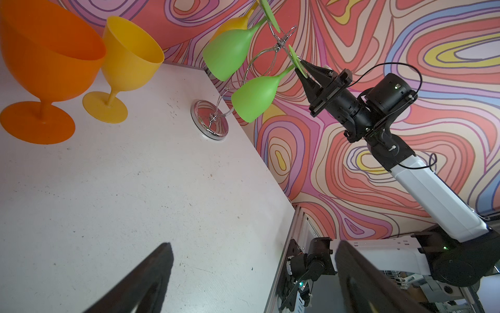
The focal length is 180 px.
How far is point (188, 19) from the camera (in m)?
0.562
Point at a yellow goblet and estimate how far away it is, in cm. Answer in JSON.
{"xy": [134, 59], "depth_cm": 27.1}
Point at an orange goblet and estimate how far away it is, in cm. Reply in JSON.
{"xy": [52, 61], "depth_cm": 18.7}
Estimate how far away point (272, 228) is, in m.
0.591
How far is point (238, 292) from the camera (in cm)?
38.9
